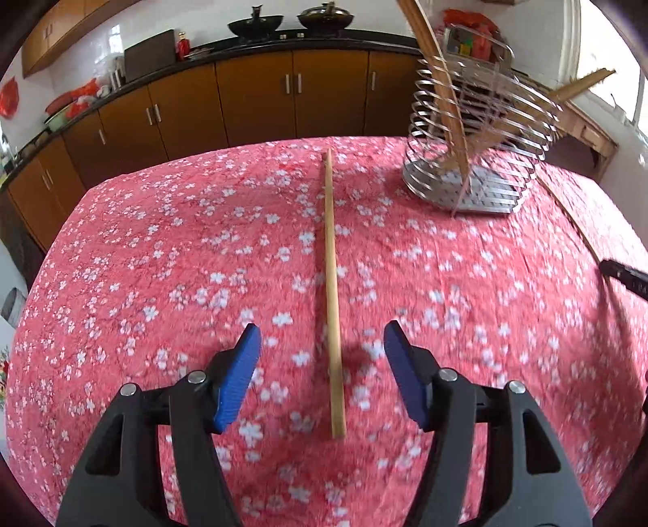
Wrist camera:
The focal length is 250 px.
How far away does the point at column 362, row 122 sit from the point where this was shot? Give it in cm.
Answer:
about 121.4 cm
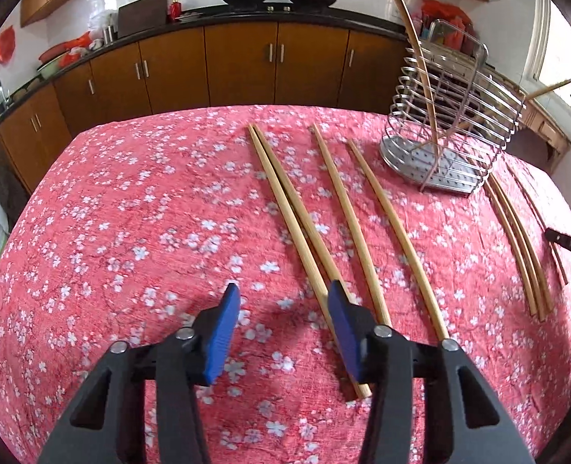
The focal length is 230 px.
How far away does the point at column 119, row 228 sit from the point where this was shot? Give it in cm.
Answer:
about 15.2 cm
